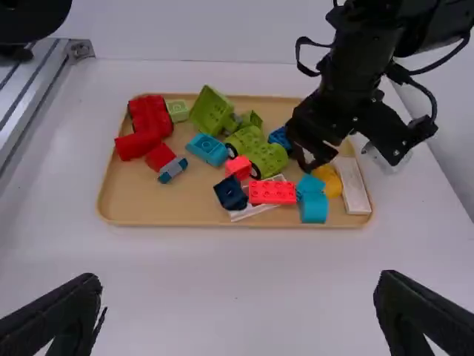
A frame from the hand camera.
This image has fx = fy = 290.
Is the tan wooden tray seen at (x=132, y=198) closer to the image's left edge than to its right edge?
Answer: yes
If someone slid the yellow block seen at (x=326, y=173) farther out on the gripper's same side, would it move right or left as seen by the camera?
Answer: right
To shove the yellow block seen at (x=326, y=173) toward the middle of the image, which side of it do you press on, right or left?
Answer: right
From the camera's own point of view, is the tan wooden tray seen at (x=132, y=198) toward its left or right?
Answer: left
